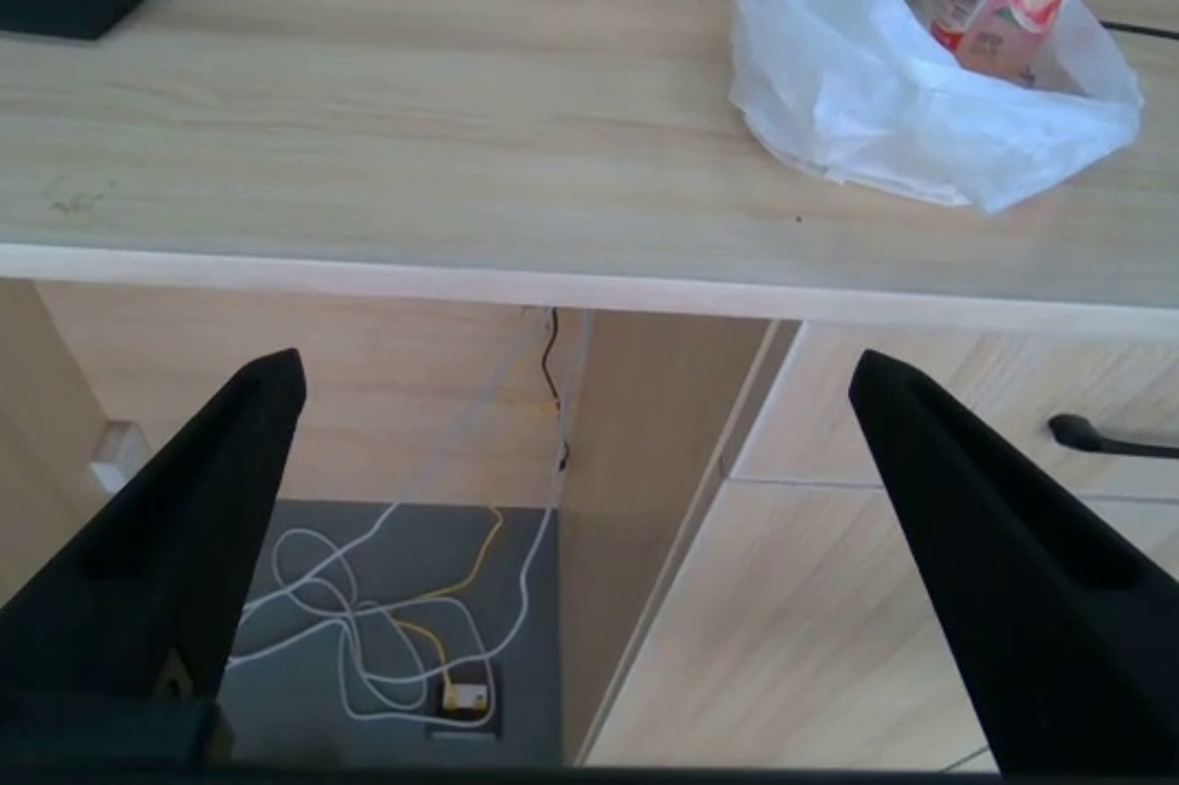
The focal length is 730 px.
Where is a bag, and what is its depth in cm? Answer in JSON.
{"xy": [867, 109], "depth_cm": 31.9}
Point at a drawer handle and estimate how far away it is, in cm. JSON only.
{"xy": [1076, 435], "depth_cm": 40.0}
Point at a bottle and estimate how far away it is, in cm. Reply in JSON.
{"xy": [994, 25], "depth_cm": 45.4}
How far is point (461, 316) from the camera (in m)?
0.962
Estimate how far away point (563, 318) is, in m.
0.952
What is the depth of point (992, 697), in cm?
9.5
